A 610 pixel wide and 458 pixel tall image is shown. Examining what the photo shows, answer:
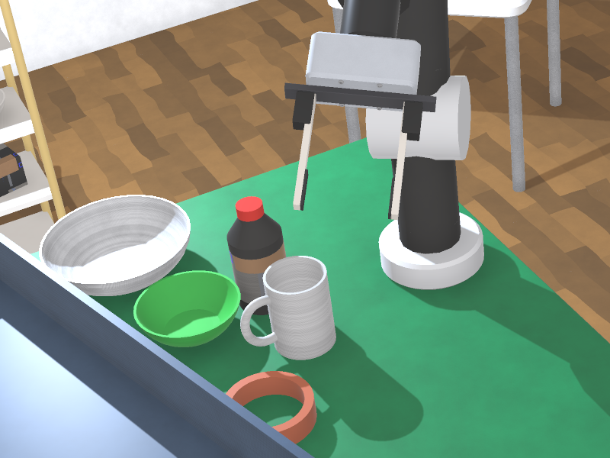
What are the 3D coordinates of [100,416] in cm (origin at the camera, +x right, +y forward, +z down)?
(-21.4, 147.4, 19.6)

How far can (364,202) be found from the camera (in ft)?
5.728

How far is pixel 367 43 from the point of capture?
1245 mm

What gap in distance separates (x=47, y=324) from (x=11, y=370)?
0.082 metres

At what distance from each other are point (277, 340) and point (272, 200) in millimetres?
306

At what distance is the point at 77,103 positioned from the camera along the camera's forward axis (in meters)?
3.748

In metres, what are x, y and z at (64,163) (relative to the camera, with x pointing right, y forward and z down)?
(-0.598, 3.497, -0.162)

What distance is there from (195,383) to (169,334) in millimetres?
192

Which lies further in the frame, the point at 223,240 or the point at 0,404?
the point at 223,240

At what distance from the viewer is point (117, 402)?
1488 mm

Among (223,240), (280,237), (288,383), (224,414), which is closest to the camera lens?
(224,414)

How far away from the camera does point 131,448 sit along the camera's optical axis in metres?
1.427

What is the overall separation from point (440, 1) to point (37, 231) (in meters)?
1.680

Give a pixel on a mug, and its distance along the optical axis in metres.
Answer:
(295, 312), 1.475 metres

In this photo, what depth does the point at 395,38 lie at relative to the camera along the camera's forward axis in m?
1.248

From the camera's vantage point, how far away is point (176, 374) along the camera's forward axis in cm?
141.3

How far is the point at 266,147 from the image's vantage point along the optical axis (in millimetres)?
3438

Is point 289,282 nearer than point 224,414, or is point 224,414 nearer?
point 224,414

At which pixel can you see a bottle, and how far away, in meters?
(253, 249), 1.534 meters
